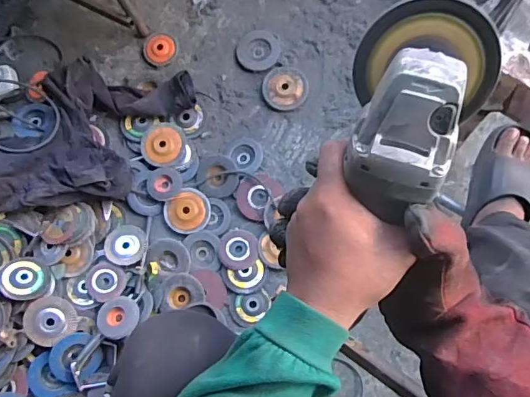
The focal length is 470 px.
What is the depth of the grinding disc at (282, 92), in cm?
100.4
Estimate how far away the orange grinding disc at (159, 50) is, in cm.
103.5
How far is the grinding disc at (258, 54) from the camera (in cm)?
103.1
